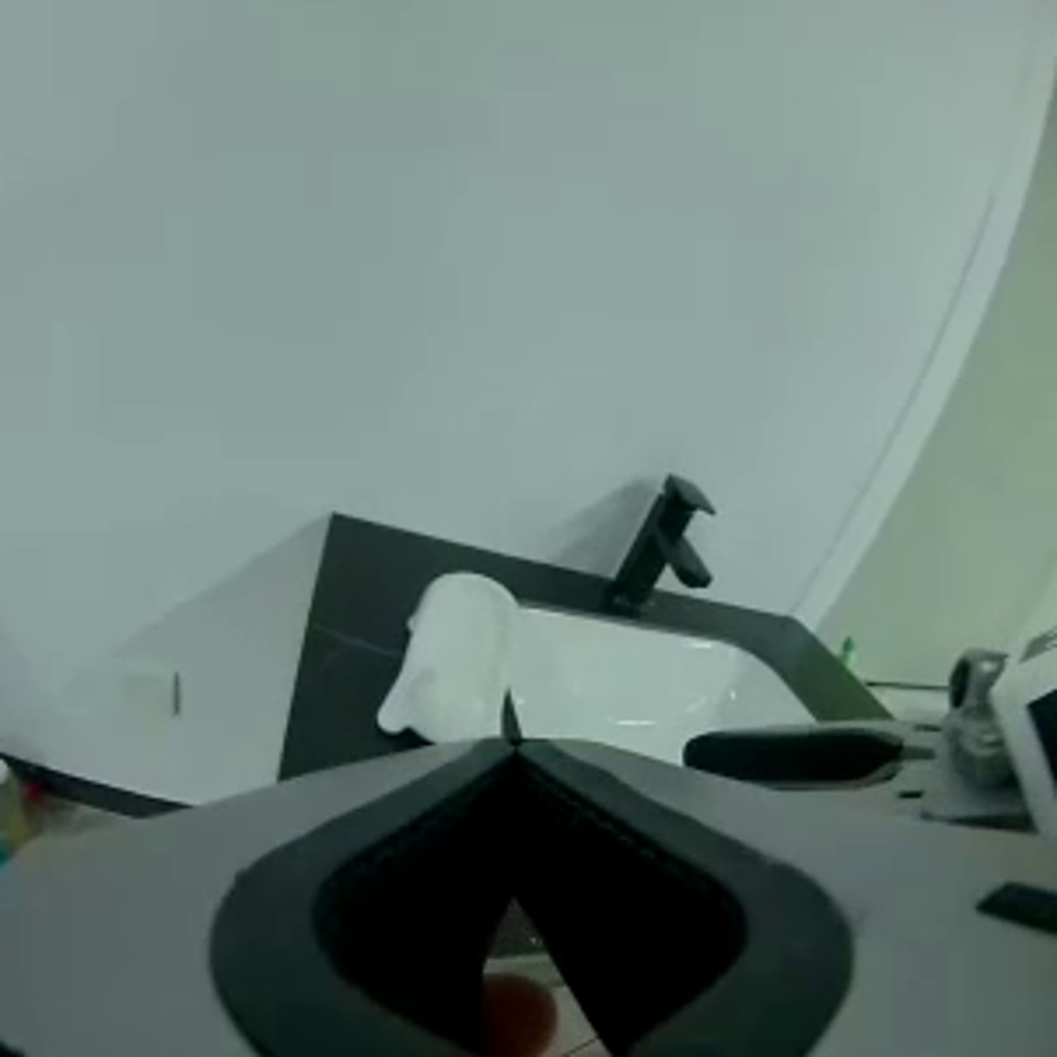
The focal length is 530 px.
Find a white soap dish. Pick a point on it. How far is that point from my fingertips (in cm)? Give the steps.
Where the fingertips would meet: at (541, 726), depth ≈ 11.0 cm
White soap dish: at (449, 656), depth ≈ 37.3 cm
Forward = object depth − fingertip depth = 37.3 − 11.0 = 26.3 cm
Right of the fingertips ≈ -4.9 cm
Down from the fingertips ≈ 7.3 cm
Total distance = √(forward² + right² + down²) = √(26.3² + (-4.9)² + 7.3²) = 27.7 cm
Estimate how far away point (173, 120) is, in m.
0.397
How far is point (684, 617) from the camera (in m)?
0.693
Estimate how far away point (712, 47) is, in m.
0.459
